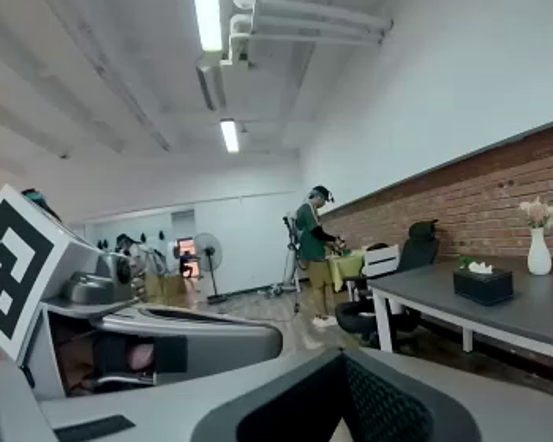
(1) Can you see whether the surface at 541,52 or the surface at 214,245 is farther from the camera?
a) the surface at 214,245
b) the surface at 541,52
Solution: a) the surface at 214,245
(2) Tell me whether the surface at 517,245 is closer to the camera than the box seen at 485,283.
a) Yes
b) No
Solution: b) No
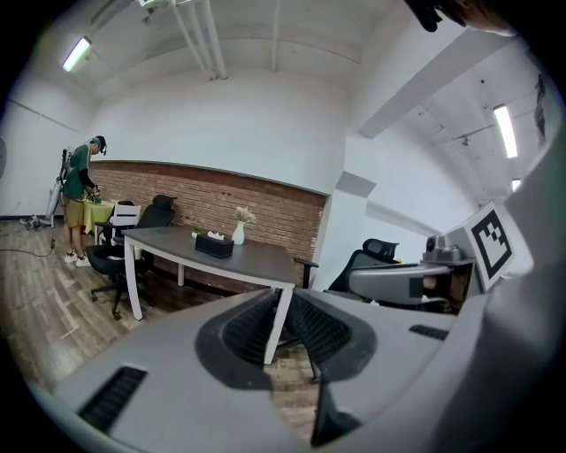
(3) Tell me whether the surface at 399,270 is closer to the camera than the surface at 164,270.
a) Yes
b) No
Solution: a) Yes
